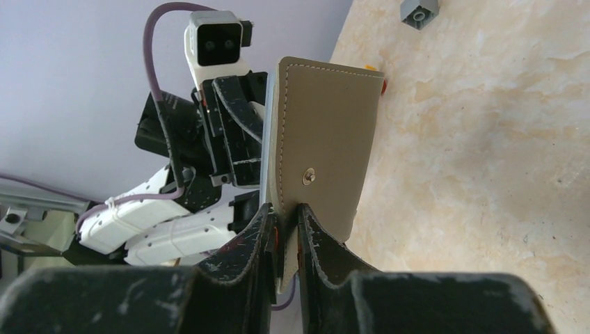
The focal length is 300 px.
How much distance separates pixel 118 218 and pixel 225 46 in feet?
1.006

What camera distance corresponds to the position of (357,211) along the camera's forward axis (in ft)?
1.464

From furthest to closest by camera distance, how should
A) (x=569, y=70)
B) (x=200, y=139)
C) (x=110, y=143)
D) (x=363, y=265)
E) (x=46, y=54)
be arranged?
(x=110, y=143)
(x=46, y=54)
(x=200, y=139)
(x=569, y=70)
(x=363, y=265)

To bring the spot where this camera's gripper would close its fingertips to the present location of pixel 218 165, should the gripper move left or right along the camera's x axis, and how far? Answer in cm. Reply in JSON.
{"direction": "left", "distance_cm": 6.8}

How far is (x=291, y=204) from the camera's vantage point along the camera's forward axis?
0.137m

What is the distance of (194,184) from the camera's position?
14.65 inches

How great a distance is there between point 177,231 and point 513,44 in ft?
1.582

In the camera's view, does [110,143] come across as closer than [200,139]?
No

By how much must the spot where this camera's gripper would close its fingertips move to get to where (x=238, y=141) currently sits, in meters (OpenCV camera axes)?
(-0.047, -0.045, 0.123)

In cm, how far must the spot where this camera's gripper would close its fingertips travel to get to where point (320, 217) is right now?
1.8

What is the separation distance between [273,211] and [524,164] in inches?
8.94

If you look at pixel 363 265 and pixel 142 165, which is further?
pixel 142 165

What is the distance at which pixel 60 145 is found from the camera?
66.8cm

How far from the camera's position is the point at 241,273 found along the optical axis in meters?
0.066

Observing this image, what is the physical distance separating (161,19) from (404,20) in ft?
1.523

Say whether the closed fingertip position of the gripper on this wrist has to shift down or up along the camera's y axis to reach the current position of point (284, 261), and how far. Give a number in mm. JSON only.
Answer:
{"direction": "down", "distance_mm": 21}

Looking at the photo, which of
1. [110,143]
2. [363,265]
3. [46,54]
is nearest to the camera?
[363,265]

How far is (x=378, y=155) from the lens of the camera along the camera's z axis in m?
0.427

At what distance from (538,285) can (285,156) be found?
22.2 cm

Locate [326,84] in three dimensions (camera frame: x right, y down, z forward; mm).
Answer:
(14, -37, 132)

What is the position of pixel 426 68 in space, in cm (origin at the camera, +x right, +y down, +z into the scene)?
(16.2, -12.4, 36.8)

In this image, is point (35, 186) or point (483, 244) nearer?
point (483, 244)

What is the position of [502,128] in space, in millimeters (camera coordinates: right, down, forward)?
(185, -36, 265)

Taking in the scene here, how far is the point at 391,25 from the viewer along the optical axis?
0.459 metres

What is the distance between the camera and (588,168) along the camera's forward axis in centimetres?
20.4

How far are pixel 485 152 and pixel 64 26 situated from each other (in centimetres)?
72.1

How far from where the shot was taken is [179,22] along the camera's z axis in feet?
1.955
